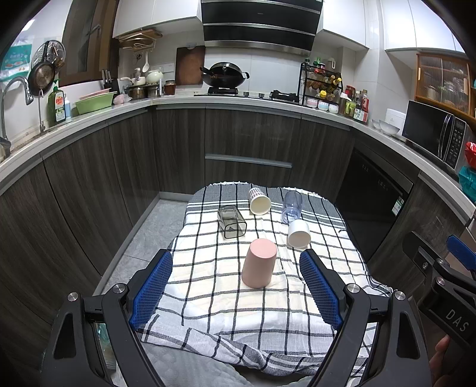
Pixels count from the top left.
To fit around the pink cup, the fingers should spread 0.06 metres.
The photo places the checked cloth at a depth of 0.34 metres.
